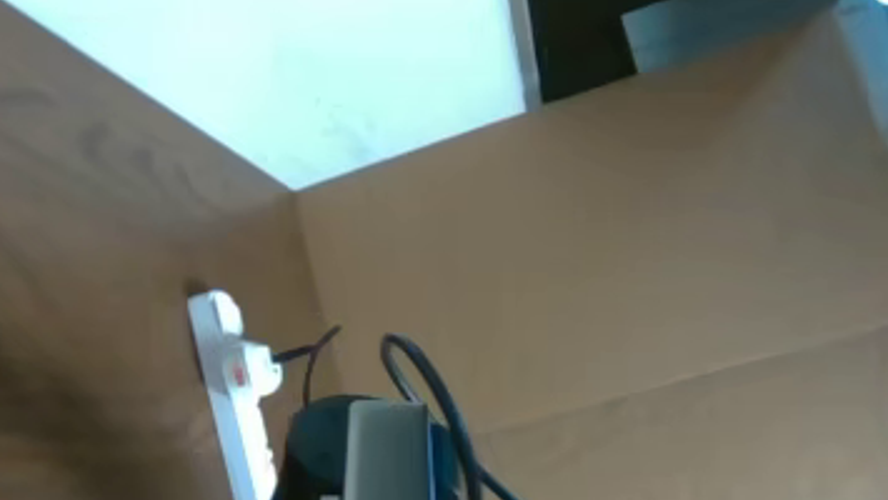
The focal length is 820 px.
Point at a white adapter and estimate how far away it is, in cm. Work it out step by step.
Pixel: (241, 368)
Opposite edges: (210, 408), (271, 394)
Apparent size = sqrt((271 - 210)^2 + (408 - 394)^2) = 63 px
Physical size: about 6.0 cm
Depth = focal length * physical size / apparent size = 820 * 6.0 / 63 = 78.1 cm
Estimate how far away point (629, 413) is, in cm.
104.1
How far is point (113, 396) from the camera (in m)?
0.60
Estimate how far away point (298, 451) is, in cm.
30.1
